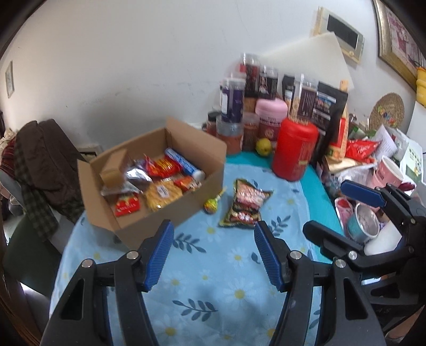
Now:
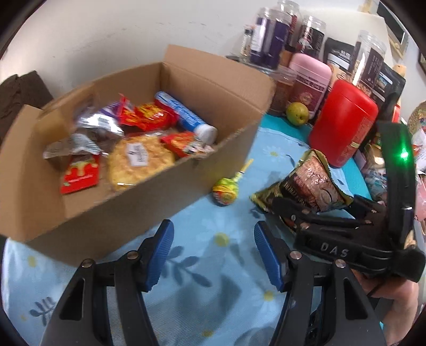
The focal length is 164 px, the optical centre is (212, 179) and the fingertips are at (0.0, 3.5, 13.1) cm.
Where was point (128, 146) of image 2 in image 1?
[156, 187]
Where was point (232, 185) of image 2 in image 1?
[213, 202]
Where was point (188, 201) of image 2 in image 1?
[191, 213]
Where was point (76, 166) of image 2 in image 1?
[123, 200]
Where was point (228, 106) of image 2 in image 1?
[208, 160]
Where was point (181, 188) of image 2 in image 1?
[187, 205]
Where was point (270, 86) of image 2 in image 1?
[226, 147]
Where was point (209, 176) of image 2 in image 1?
[201, 199]
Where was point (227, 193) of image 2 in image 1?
[211, 207]
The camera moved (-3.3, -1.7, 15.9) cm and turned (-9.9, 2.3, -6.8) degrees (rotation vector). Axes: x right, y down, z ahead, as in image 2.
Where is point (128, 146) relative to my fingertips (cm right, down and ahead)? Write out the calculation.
In image 1: (156, 187)
Lens distortion: too large to triangulate
Estimated depth ≈ 16.5 cm
Right of the camera ≈ -9.5 cm
Down from the camera ≈ -3.7 cm
From the fingertips = (right, down, depth) - fingertips = (-9.5, -3.7, 16.5) - (0.0, 3.5, 13.1) = (-9.5, -7.2, 3.4) cm
If I closed now, would that point be between the fingertips? no
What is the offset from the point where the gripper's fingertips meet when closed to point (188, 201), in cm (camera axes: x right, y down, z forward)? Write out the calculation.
In image 1: (191, 213)
Lens distortion: too large to triangulate
Estimated depth ≈ 15.7 cm
Right of the camera = (x - centre x) × depth / focal length = (188 - 212) × 15.7 / 164 = -2.3 cm
Down from the camera = (y - centre y) × depth / focal length = (201 - 179) × 15.7 / 164 = 2.1 cm
From the fingertips = (right, down, depth) - fingertips = (-2.3, 2.1, 15.7) - (0.0, 3.5, 13.1) = (-2.3, -1.4, 2.6) cm
If I closed now, would that point be between the fingertips? no
